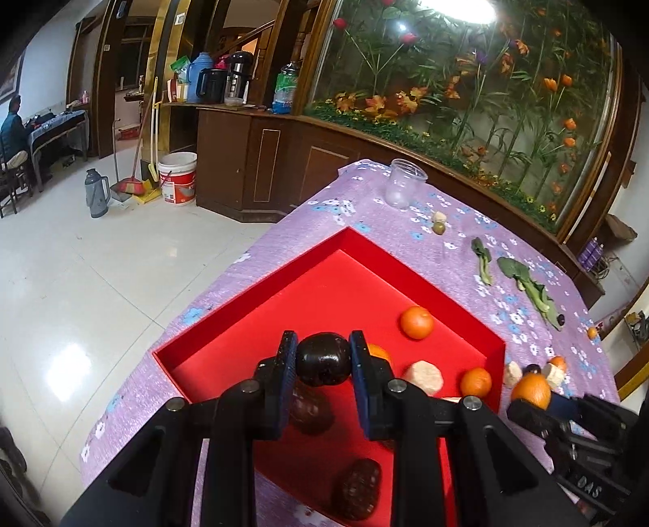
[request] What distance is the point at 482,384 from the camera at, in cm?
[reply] roughly 17.9 centimetres
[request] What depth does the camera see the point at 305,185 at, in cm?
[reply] roughly 145.1 centimetres
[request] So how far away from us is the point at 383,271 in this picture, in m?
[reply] roughly 0.276 metres
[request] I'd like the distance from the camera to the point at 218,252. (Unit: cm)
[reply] roughly 133.3 centimetres
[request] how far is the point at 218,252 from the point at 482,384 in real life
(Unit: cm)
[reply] roughly 139.2 centimetres
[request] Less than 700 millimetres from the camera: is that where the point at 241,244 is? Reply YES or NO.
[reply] NO
